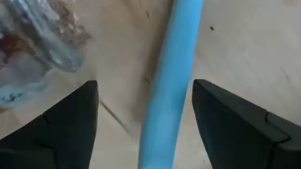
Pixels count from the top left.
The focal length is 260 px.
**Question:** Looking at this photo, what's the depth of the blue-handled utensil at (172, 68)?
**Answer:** 10.1 cm, roughly.

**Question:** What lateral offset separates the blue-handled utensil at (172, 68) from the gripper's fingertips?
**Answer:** Roughly 0.7 cm right for the blue-handled utensil at (172, 68).

